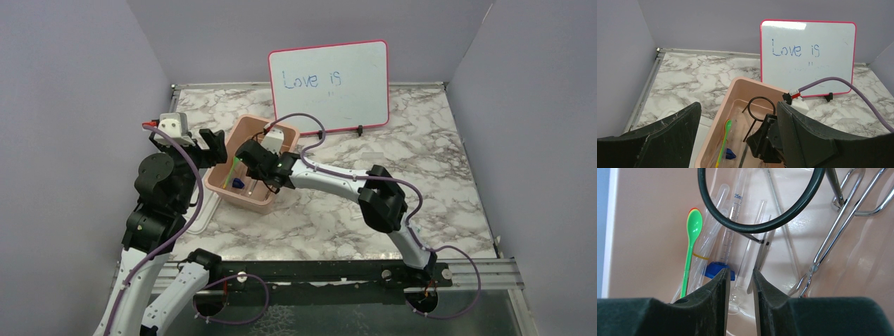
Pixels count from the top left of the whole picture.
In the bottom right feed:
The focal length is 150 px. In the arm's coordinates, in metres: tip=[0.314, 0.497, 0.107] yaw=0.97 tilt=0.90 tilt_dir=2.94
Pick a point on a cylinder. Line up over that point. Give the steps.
Cylinder: at (728, 243)
Going straight down, the gripper lands at: (767, 262)
Offset right in the image ≈ -0.058 m
Offset up in the image ≈ 0.028 m
Image right, in the arm's axes = (cos(yaw), sin(yaw)) = (cos(0.97), sin(0.97)) = (0.565, 0.825)
Image up, in the arm's axes = (-sin(yaw), cos(yaw)) = (-0.825, 0.565)
Move = offset right * image right + offset up * image up = -0.058 * (0.565, 0.825) + 0.028 * (-0.825, 0.565) = (-0.056, -0.032) m
New position = tip + move = (0.314, 0.497) + (-0.056, -0.032) = (0.258, 0.465) m
Length of the move = sqrt((-0.056)^2 + (-0.032)^2) = 0.064 m
Already lined up (within 0.02 m)? 0.064 >= 0.02, so no
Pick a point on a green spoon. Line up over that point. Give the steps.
Green spoon: at (694, 222)
Going straight down, the gripper lands at: (767, 262)
Offset right in the image ≈ -0.062 m
Offset up in the image ≈ 0.052 m
Image right, in the arm's axes = (cos(yaw), sin(yaw)) = (cos(0.97), sin(0.97)) = (0.565, 0.825)
Image up, in the arm's axes = (-sin(yaw), cos(yaw)) = (-0.825, 0.565)
Move = offset right * image right + offset up * image up = -0.062 * (0.565, 0.825) + 0.052 * (-0.825, 0.565) = (-0.078, -0.022) m
New position = tip + move = (0.314, 0.497) + (-0.078, -0.022) = (0.236, 0.475) m
Length of the move = sqrt((-0.078)^2 + (-0.022)^2) = 0.081 m
Already lined up (within 0.02 m)? 0.081 >= 0.02, so no
